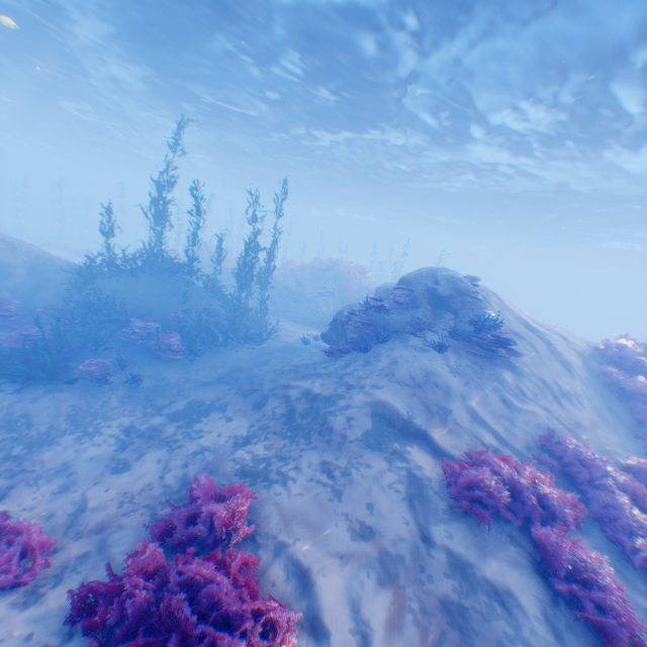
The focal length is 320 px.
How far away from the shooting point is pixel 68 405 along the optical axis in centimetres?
900

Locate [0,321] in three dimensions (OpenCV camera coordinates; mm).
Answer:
(-10944, -51, 10961)

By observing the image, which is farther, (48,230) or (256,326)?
(48,230)

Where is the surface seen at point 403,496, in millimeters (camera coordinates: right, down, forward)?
(1428, 3080, 5746)

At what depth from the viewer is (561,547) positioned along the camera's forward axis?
184 inches

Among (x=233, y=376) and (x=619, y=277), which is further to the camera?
(x=619, y=277)

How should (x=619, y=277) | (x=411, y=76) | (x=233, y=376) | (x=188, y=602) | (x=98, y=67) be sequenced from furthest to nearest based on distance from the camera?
1. (x=619, y=277)
2. (x=98, y=67)
3. (x=411, y=76)
4. (x=233, y=376)
5. (x=188, y=602)

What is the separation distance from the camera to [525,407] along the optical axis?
27.6ft

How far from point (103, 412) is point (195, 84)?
63.9 feet

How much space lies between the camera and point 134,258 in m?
13.6

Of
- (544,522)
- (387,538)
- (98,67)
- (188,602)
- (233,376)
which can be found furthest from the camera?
(98,67)

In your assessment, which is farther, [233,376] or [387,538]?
[233,376]

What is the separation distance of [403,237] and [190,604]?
72020 millimetres

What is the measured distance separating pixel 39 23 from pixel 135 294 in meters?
15.3

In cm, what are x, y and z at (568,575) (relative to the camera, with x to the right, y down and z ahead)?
(361, 372, 477)

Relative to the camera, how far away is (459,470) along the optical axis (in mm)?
6043

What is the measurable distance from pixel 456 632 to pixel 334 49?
58.8 feet

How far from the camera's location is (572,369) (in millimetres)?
9992

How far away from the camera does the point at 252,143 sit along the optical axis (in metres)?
27.7

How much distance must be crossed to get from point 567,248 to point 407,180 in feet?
101

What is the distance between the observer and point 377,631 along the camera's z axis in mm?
4078

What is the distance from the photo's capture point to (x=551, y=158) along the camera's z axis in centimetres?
1908

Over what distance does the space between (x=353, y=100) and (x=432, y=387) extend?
53.2 feet
